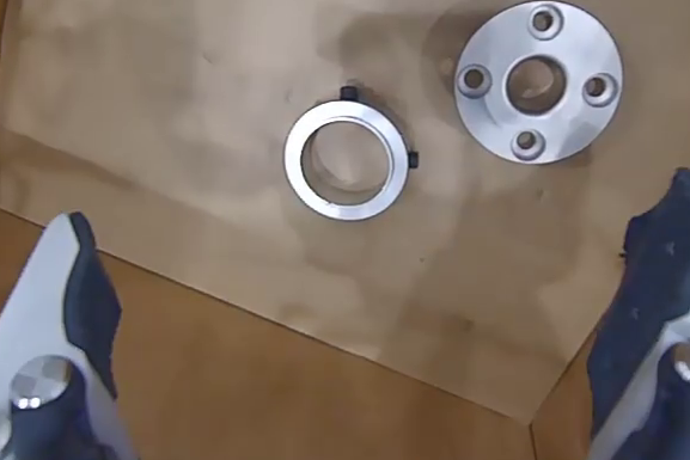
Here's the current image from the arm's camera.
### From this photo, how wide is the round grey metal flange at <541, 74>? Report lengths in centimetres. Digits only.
5.6

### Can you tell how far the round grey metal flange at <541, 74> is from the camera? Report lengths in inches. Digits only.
7.9

